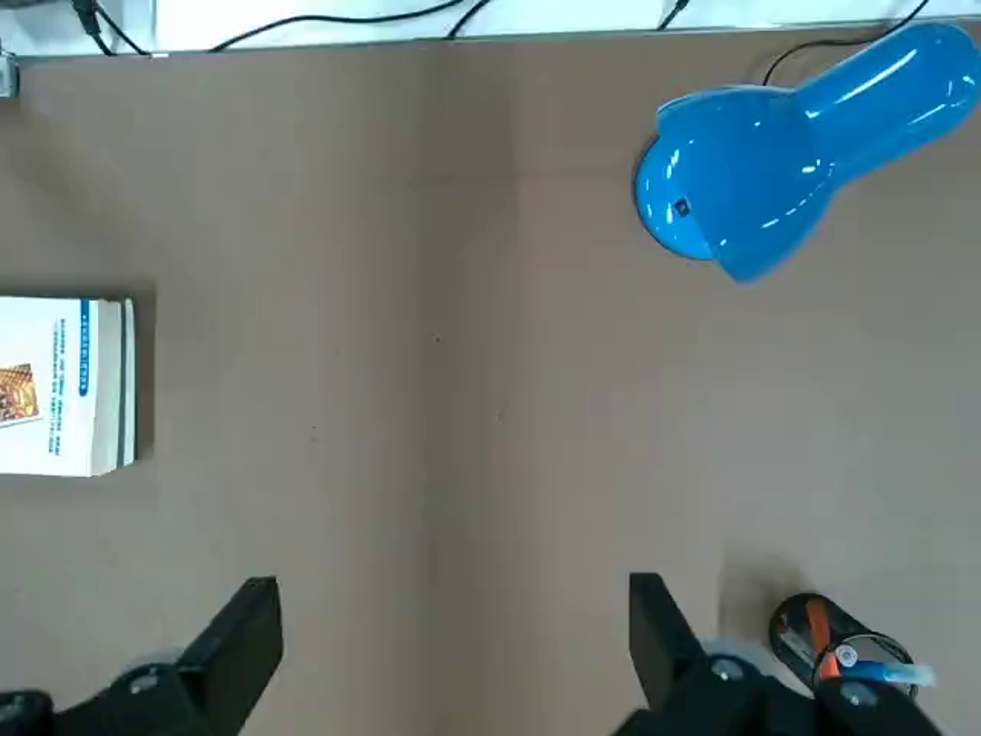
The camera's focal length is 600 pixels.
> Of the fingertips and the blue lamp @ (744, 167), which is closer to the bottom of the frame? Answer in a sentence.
The fingertips are closer to the bottom edge than the blue lamp @ (744, 167).
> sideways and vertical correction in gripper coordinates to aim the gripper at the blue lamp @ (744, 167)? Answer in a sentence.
Aligning the claw with the blue lamp @ (744, 167) in the end effector's frame takes 12.9 cm right and 13.6 cm up.
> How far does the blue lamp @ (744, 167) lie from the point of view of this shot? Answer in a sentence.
The image puts the blue lamp @ (744, 167) at a depth of 28.4 cm.
